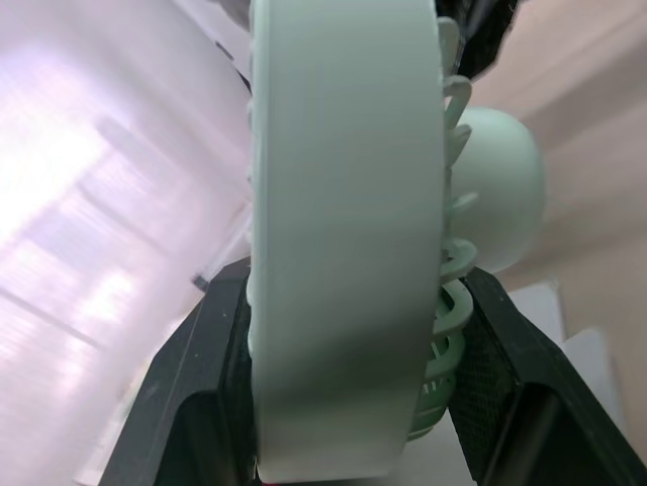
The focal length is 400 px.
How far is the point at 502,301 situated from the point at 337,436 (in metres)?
0.036

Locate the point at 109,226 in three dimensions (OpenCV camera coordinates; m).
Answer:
(-0.406, -0.030, 0.753)

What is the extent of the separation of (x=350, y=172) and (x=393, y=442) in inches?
1.75

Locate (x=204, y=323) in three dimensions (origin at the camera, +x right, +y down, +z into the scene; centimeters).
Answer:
(-1.9, 1.3, 6.4)

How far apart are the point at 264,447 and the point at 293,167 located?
0.044m

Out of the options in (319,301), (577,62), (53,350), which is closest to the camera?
(319,301)

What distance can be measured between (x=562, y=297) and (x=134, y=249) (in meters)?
0.762

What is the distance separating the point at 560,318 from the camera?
0.181 metres

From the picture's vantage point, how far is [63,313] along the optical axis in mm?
676

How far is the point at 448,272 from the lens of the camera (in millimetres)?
64

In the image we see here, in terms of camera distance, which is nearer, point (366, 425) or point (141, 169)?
point (366, 425)

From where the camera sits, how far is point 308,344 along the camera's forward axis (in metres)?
0.055

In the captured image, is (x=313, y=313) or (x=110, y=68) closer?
(x=313, y=313)

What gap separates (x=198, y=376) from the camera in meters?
0.056

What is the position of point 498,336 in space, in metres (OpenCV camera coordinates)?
(0.027, 0.015, 0.062)

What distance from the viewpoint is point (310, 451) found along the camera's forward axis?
65 millimetres

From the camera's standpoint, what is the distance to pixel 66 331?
67.3 cm

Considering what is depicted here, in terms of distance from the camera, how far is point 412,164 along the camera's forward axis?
0.177 feet

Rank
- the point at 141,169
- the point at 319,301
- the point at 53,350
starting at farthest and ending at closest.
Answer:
the point at 141,169, the point at 53,350, the point at 319,301

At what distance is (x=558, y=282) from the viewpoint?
0.636 ft
